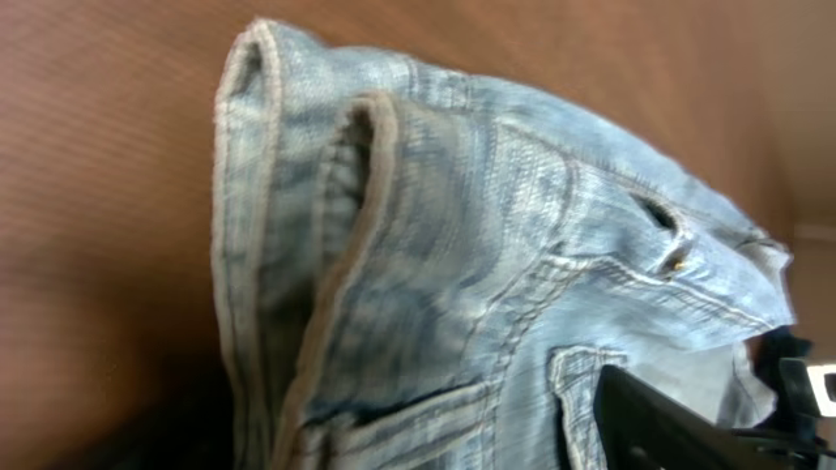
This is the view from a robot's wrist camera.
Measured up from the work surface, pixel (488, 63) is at 0.0cm.
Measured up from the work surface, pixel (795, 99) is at 2.3cm.
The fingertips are 3.2cm off the work surface.
